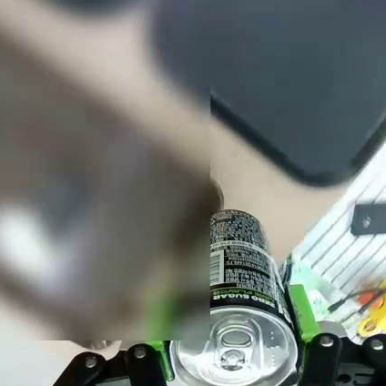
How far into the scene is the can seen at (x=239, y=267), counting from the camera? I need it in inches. approx. 5.4 inches
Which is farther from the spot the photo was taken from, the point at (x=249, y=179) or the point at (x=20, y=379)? the point at (x=20, y=379)
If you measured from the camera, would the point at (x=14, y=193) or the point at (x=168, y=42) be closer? the point at (x=168, y=42)
